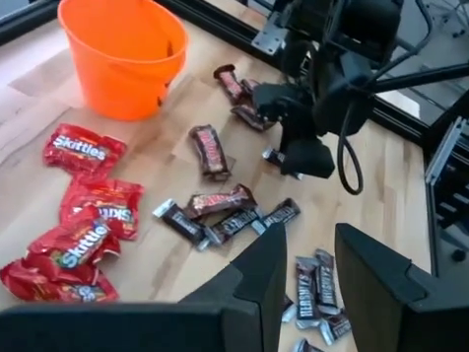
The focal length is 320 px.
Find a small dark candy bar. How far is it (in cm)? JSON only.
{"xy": [215, 168], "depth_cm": 44.4}
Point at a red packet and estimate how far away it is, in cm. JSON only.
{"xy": [84, 152], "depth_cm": 38.6}
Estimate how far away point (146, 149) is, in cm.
43.8
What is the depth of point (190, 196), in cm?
42.4
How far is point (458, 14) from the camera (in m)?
4.48
